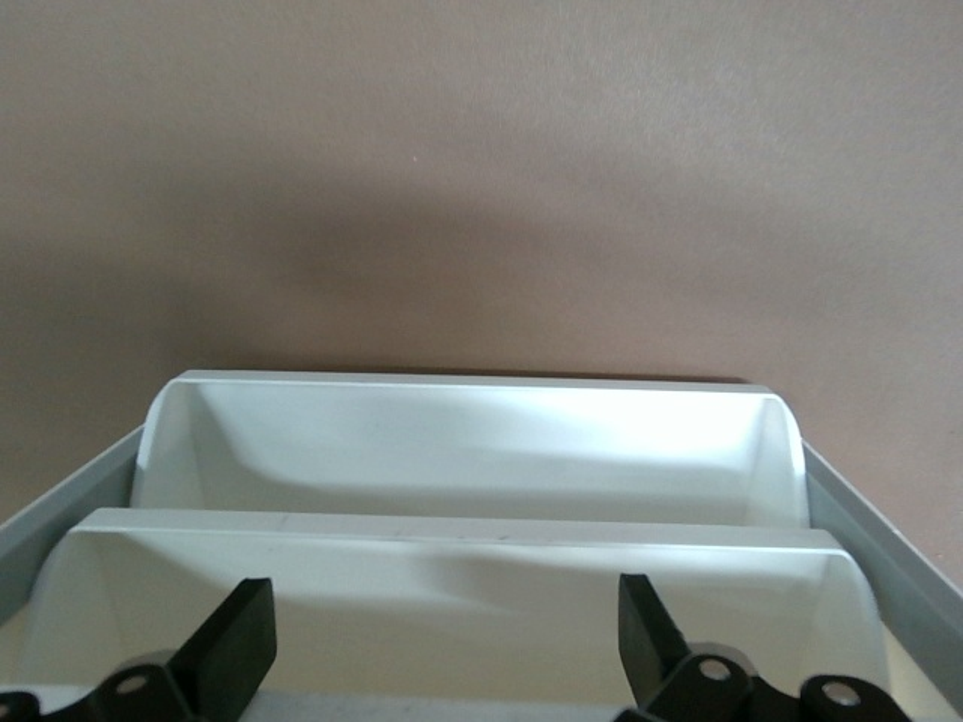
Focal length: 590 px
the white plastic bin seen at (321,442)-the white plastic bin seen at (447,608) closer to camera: the white plastic bin seen at (447,608)
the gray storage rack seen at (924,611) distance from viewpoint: 0.157 m
